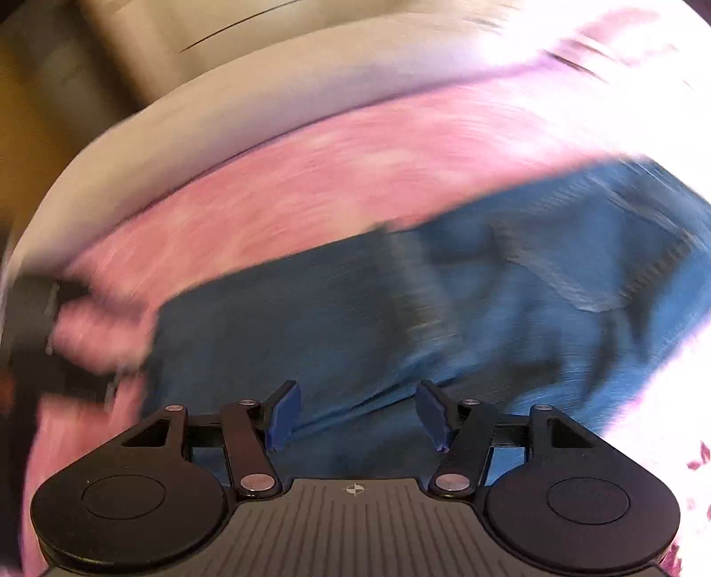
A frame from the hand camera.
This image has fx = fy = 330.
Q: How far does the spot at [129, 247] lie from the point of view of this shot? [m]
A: ~0.468 m
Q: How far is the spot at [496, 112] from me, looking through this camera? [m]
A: ~0.414 m
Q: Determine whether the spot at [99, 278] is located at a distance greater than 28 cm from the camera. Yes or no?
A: yes
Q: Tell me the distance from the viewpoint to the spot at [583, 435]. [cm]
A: ~6.8 cm
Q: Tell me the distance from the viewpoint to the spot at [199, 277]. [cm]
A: ~38.0 cm
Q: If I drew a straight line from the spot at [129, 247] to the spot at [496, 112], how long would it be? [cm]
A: ~63.5 cm
